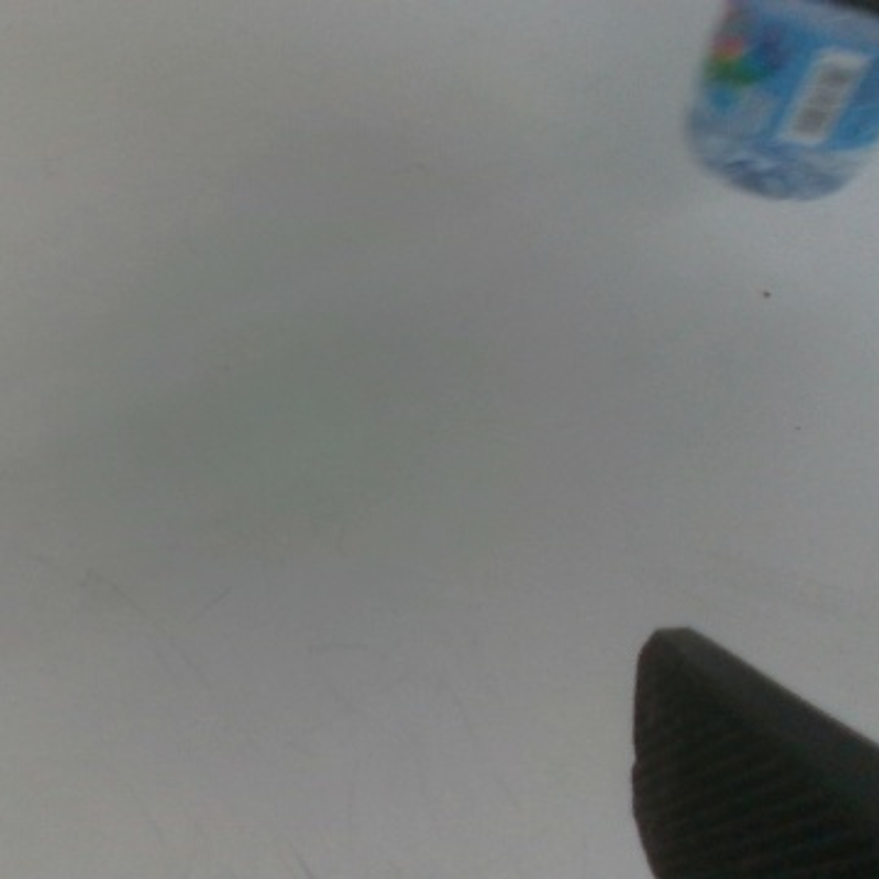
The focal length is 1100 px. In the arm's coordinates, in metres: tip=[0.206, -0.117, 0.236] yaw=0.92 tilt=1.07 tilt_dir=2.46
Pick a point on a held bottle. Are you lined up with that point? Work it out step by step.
Held bottle: at (802, 89)
Spot straight below the gripper: below the picture
Gap right in the picture ≈ 0.178 m
Gap up in the picture ≈ 0.261 m
Picture right, in the arm's axes = (cos(yaw), sin(yaw)) = (cos(0.92), sin(0.92)) = (0.606, 0.796)
Picture up, in the arm's axes = (-sin(yaw), cos(yaw)) = (-0.796, 0.606)
Move = gap right × picture right + gap up × picture up = 0.178 × (0.606, 0.796) + 0.261 × (-0.796, 0.606) = (-0.100, 0.300) m
Target = tip + move = (0.206, -0.117) + (-0.100, 0.300) = (0.106, 0.183) m
Length of the move = √((-0.100)² + 0.300²) = 0.316 m
Lined up (within 0.02 m)? 0.316 ≥ 0.02, so no
